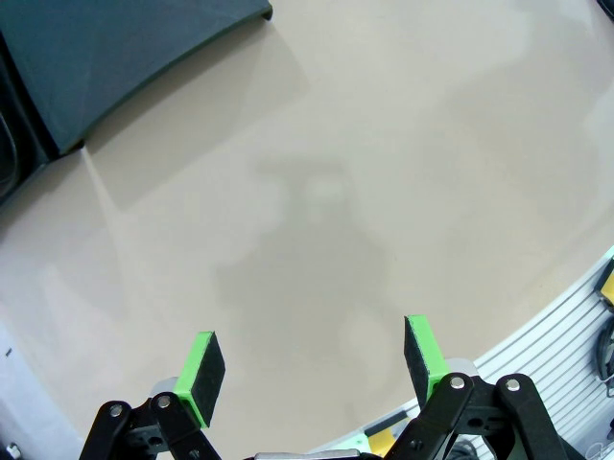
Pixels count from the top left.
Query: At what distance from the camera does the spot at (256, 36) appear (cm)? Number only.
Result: 29.1
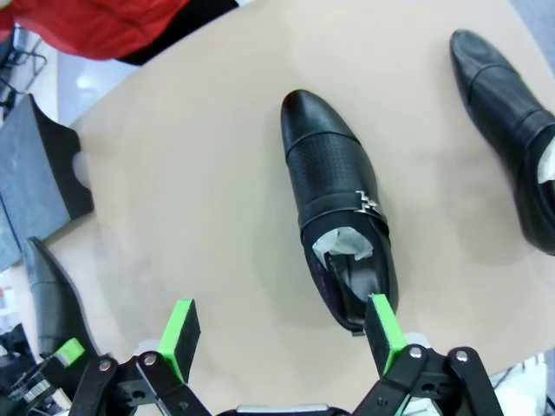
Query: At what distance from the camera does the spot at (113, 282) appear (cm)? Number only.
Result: 47.9
